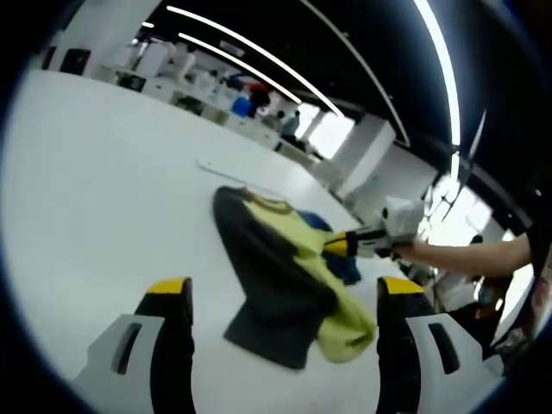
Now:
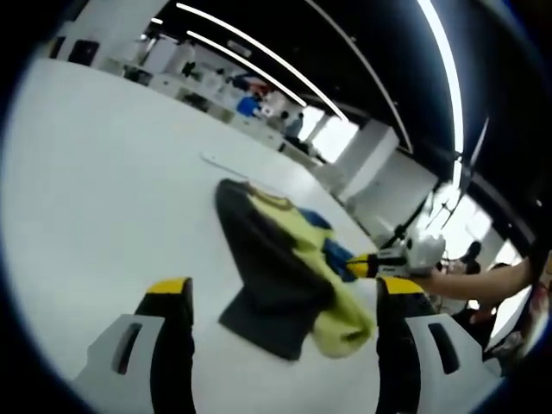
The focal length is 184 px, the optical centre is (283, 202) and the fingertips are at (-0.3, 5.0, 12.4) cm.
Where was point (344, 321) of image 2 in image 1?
[347, 325]
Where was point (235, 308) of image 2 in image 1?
[240, 323]
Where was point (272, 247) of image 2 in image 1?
[272, 257]
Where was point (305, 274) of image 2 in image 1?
[307, 282]
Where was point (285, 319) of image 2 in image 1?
[289, 329]
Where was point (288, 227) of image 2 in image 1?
[288, 234]
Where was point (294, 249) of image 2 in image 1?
[295, 257]
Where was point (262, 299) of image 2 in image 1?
[265, 311]
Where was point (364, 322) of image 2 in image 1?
[367, 326]
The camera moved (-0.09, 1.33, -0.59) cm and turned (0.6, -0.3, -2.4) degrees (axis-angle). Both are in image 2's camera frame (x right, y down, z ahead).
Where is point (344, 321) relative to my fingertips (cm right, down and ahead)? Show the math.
Match in image 1: (347, 325)
Lens distortion: too large to triangulate
Depth by eye ≈ 18.9 cm
Right of the camera ≈ 7.8 cm
Down from the camera ≈ 15.2 cm
Offset = (right, down, depth) - fingertips = (7.8, 15.2, 18.9) - (-0.3, 5.0, 12.4) = (8.1, 10.2, 6.5) cm
Would the fingertips close on that exact spot? no
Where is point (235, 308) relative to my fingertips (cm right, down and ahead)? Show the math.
Match in image 1: (240, 323)
Lens distortion: too large to triangulate
Depth by eye ≈ 15.3 cm
Right of the camera ≈ -4.6 cm
Down from the camera ≈ 10.3 cm
Offset = (right, down, depth) - fingertips = (-4.6, 10.3, 15.3) - (-0.3, 5.0, 12.4) = (-4.3, 5.3, 2.9) cm
Would the fingertips close on that exact spot? no
